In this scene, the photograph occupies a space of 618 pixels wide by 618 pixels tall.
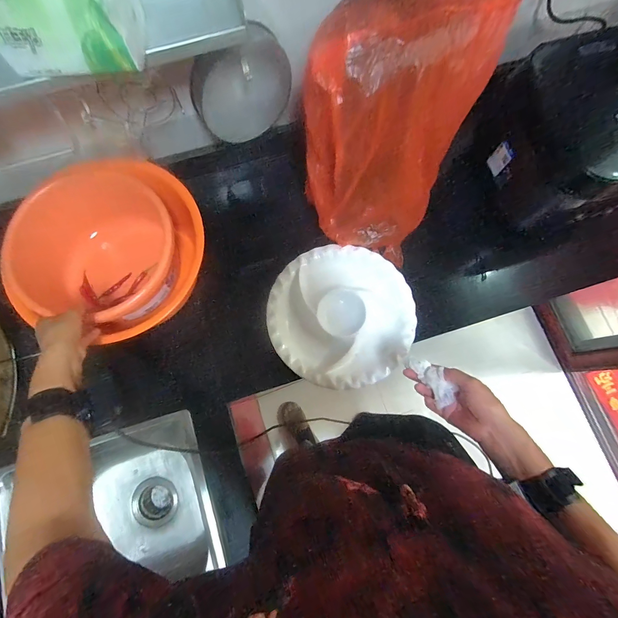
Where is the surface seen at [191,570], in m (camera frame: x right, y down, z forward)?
(-0.257, 0.568, 0.636)

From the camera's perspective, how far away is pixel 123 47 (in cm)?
34.7

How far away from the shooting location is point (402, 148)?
54.0cm

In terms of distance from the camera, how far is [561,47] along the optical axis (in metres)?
0.606

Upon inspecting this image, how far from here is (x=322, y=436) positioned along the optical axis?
131.9 centimetres

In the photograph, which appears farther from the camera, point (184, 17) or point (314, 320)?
point (314, 320)

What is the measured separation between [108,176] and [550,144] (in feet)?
3.002

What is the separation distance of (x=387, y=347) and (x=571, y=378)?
1321 millimetres

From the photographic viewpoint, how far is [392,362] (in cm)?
63.4

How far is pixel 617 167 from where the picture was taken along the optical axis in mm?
664

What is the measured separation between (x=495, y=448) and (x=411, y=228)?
0.464 m

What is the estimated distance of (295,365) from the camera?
61.4cm

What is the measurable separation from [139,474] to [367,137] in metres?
0.881

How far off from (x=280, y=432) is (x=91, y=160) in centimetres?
113.3

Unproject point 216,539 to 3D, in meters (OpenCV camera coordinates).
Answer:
(-0.176, 0.432, 0.554)

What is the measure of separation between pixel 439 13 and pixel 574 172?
1.485 feet

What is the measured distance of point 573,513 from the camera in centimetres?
36.3

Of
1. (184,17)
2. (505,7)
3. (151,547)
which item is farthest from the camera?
(151,547)

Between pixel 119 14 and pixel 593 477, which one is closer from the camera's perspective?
pixel 119 14

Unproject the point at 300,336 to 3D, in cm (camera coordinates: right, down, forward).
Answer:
(-2.2, 6.0, 63.7)

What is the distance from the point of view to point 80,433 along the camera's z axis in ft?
1.108

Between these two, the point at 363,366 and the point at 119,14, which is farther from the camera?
the point at 363,366

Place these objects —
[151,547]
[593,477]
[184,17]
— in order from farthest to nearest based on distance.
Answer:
[593,477] → [151,547] → [184,17]
